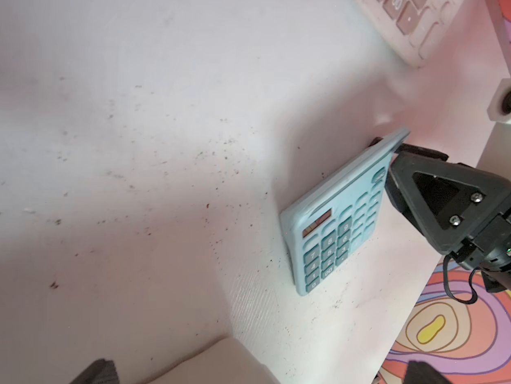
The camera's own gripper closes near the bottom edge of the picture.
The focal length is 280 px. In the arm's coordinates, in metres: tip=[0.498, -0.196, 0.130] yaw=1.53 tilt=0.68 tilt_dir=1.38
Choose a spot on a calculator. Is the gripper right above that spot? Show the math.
Calculator: pixel (327, 223)
Spot straight below the gripper: (164, 232)
Error right in the picture ~ 0.122 m
Error up in the picture ~ -0.032 m (measured in the arm's xy plane; from this camera angle, the point appears above the landing spot)
Picture right, in the arm's axes = (cos(yaw), sin(yaw)) = (cos(1.53), sin(1.53)) = (0.041, 0.999)
Picture up, in the arm's axes = (-sin(yaw), cos(yaw)) = (-0.999, 0.041)
Move = error right * picture right + error up * picture up = 0.122 * (0.041, 0.999) + (-0.032) * (-0.999, 0.041) = (0.037, 0.121) m
Goal = tip + move = (0.498, -0.196) + (0.037, 0.121) = (0.535, -0.075) m
Distance to move = sqrt(0.037**2 + 0.121**2) = 0.127 m
Lined up (within 0.02 m)? 0.127 >= 0.02, so no
